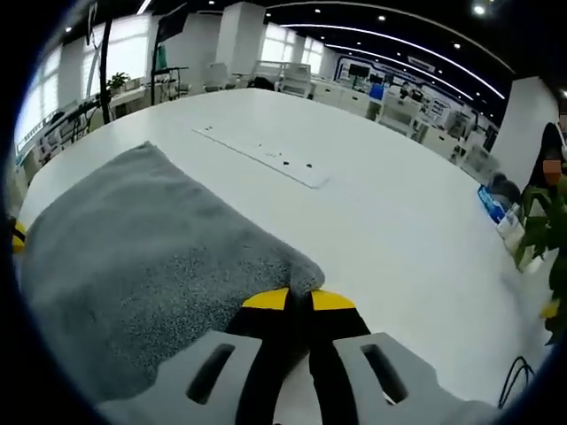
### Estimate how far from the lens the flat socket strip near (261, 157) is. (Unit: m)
0.262 meters

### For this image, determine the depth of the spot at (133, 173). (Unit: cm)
17.7 centimeters

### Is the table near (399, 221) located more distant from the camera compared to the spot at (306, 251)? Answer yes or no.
yes

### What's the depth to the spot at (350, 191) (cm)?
23.3 centimeters

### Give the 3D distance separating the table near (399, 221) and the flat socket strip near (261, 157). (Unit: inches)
8.1 inches

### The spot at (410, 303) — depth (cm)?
12.4 centimeters

